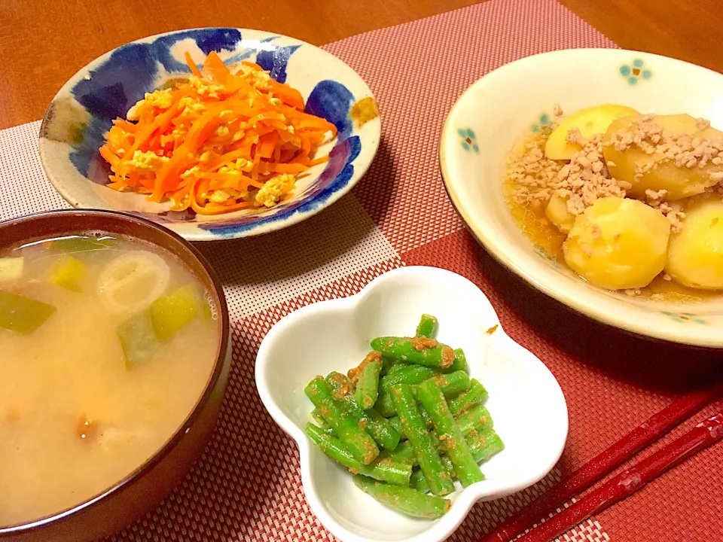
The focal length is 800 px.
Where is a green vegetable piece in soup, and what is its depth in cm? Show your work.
Pixel: (82, 244)
Opposite edges: (50, 245), (117, 242)
Apparent size = √((117 − 50)² + (245 − 242)²) = 67 px
Actual size ≈ 2.6 cm
Distance = focal length × actual size ÷ apparent size = 800 × 2.6 ÷ 67 = 31.0 cm
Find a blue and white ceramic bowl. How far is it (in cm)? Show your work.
Pixel: (163, 64)
Opposite edges: (42, 127), (379, 121)
Apparent size = √((379 − 42)² + (127 − 121)²) = 337 px
Actual size ≈ 17.0 cm
Distance = focal length × actual size ÷ apparent size = 800 × 17.0 ÷ 337 = 40.4 cm
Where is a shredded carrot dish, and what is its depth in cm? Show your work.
Pixel: (215, 140)
Opposite edges: (100, 153), (333, 126)
Apparent size = √((333 − 100)² + (153 − 126)²) = 235 px
Actual size ≈ 11.4 cm
Distance = focal length × actual size ÷ apparent size = 800 × 11.4 ÷ 235 = 38.8 cm
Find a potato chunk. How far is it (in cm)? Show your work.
Pixel: (618, 243)
Opposite edges: (563, 251), (669, 236)
Apparent size = √((669 − 563)² + (251 − 236)²) = 107 px
Actual size ≈ 4.5 cm
Distance = focal length × actual size ÷ apparent size = 800 × 4.5 ÷ 107 = 33.6 cm
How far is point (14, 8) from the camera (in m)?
0.542
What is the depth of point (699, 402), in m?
0.323
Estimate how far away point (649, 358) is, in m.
0.339
